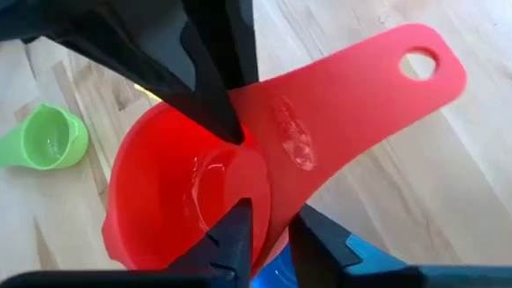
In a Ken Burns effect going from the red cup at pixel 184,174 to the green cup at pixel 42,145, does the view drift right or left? left
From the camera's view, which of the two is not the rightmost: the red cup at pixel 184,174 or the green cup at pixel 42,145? the green cup
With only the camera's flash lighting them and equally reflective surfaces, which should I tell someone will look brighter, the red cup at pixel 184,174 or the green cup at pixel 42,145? the red cup
